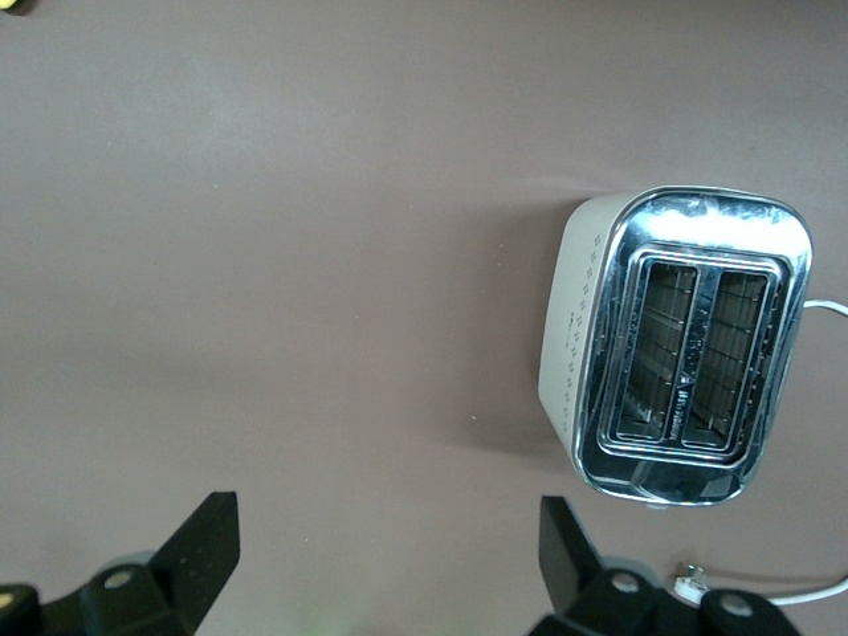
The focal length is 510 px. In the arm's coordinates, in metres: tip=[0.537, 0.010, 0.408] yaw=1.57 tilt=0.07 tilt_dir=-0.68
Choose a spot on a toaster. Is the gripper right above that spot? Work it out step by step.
Toaster: at (679, 290)
Where the gripper would land: (429, 311)
Error right in the image ≈ 0.201 m
Error up in the image ≈ 0.040 m
Image right, in the arm's axes = (cos(yaw), sin(yaw)) = (cos(1.57), sin(1.57)) = (0.001, 1.000)
Image up, in the arm's axes = (-sin(yaw), cos(yaw)) = (-1.000, 0.001)
Move = error right × image right + error up × image up = 0.201 × (0.001, 1.000) + 0.040 × (-1.000, 0.001) = (-0.040, 0.201) m
Goal = tip + move = (0.537, 0.010) + (-0.040, 0.201) = (0.497, 0.211) m
Length of the move = √((-0.040)² + 0.201²) = 0.205 m
Lined up (within 0.02 m)? 0.205 ≥ 0.02, so no
